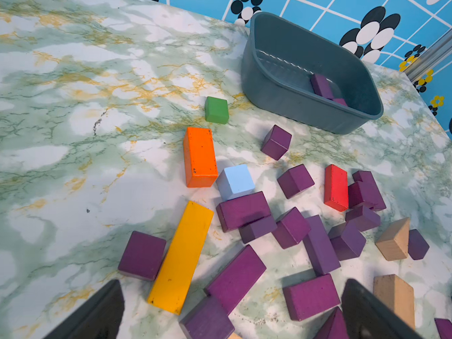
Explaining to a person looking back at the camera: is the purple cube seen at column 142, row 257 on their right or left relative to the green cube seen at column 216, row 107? right
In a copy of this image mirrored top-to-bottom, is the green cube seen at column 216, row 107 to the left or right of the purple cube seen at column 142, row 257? right
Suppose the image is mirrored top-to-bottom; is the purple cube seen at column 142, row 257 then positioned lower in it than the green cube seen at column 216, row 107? no
